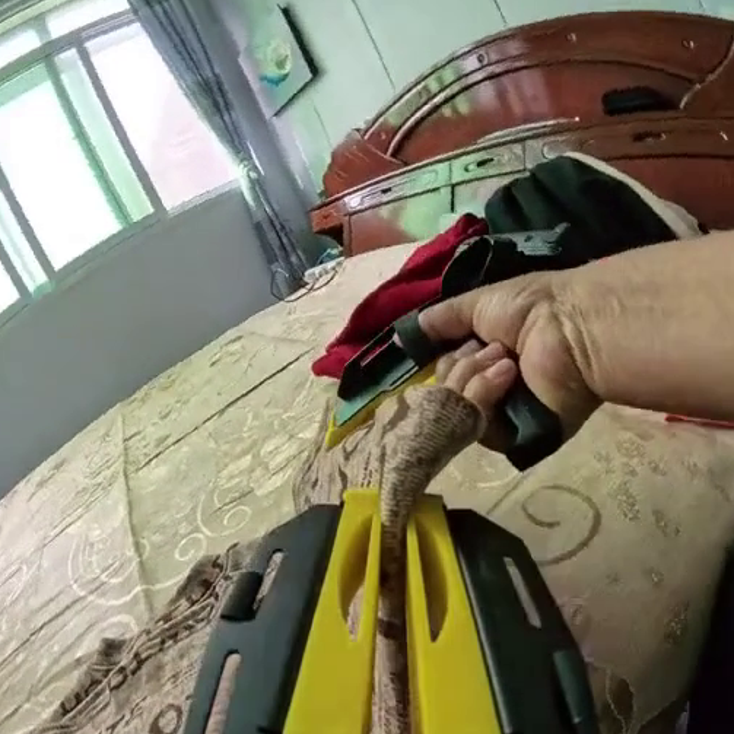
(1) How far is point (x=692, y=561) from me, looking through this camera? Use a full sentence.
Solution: The camera is separated from point (x=692, y=561) by 246 mm.
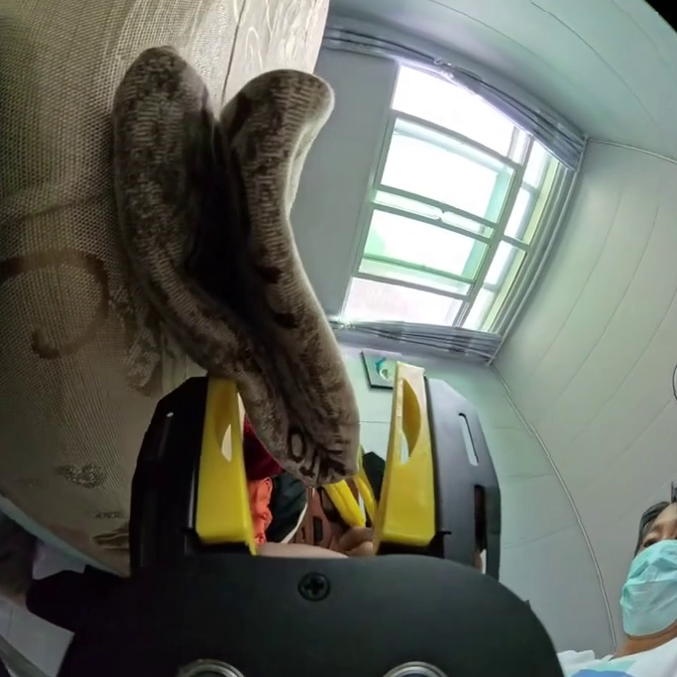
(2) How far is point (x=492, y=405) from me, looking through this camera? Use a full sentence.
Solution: The camera is separated from point (x=492, y=405) by 2984 mm.
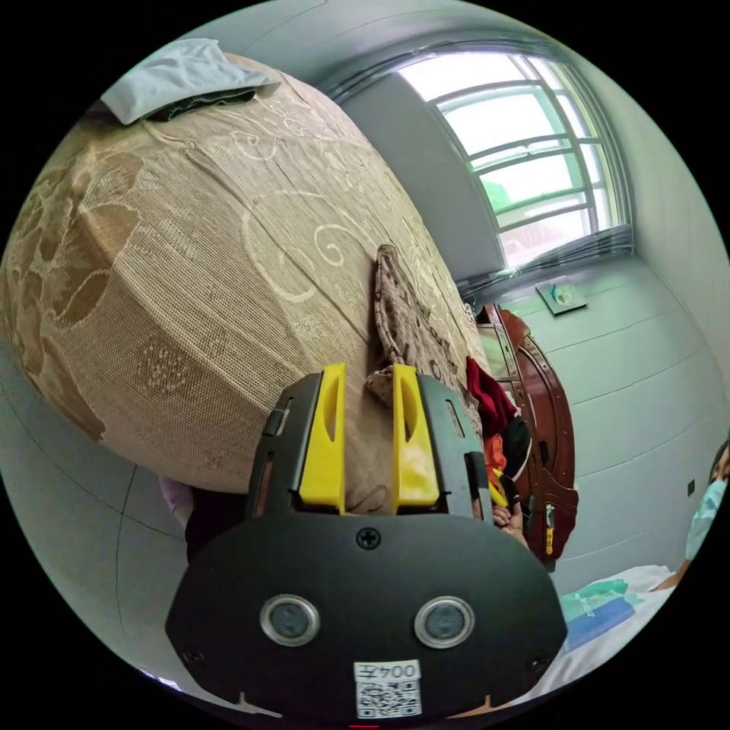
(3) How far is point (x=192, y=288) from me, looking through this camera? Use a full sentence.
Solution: The camera is separated from point (x=192, y=288) by 102 mm.
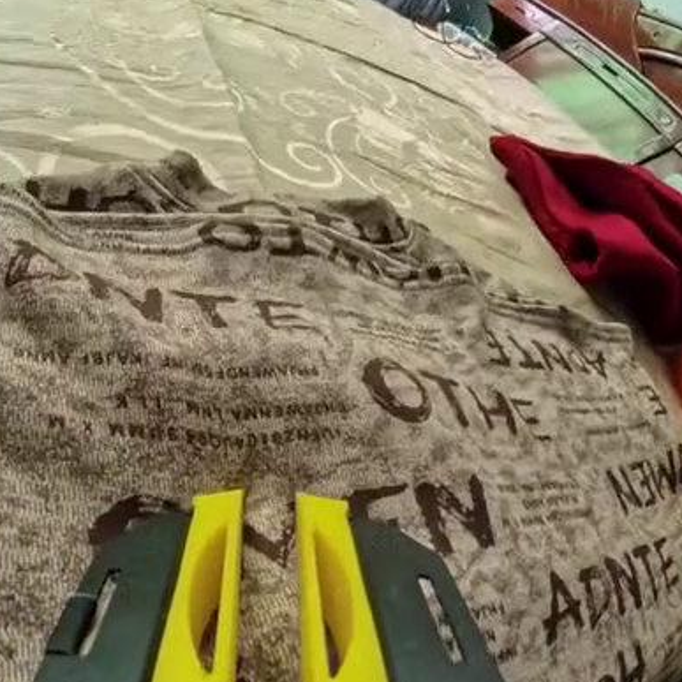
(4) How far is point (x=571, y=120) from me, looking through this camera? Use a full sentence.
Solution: The camera is separated from point (x=571, y=120) by 1514 mm.
